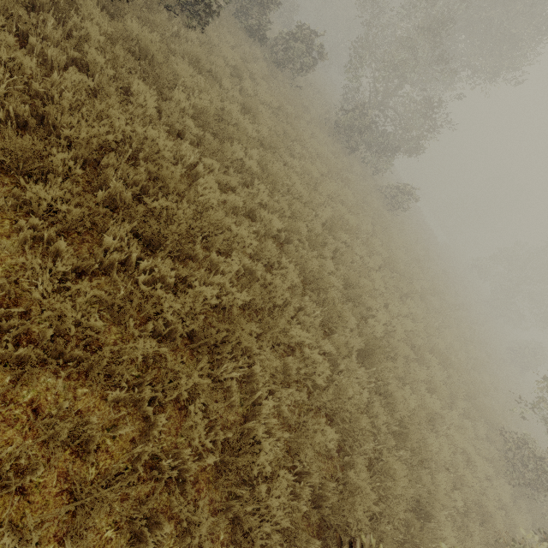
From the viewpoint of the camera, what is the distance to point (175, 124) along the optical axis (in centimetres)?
593

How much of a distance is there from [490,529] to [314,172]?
36.9 ft

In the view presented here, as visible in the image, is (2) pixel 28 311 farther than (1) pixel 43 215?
No

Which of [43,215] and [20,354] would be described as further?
[43,215]

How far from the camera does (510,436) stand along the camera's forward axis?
10.0 metres

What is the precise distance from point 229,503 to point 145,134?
5510mm

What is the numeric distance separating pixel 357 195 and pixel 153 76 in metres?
11.1

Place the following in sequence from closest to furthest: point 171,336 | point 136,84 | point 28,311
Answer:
point 28,311, point 171,336, point 136,84

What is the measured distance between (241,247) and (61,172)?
118 inches

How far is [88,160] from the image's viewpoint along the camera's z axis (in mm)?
4043

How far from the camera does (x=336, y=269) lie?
8.46m

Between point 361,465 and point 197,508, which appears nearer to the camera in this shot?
point 197,508

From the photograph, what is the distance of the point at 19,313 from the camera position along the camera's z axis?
8.91ft

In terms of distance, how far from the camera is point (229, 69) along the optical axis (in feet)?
33.6

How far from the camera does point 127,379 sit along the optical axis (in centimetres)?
313

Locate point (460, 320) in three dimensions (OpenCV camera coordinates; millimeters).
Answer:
(11618, 2911, 17094)

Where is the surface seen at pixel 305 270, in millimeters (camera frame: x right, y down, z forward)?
(785, -97, 6883)

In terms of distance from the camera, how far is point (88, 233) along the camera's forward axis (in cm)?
365

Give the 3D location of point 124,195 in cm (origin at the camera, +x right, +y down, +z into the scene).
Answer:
(-217, -114, 398)

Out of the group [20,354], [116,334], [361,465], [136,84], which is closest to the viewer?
[20,354]

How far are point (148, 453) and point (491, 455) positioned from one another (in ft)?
37.2

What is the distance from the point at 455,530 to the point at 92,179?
367 inches

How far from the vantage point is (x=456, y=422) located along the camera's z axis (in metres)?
8.25
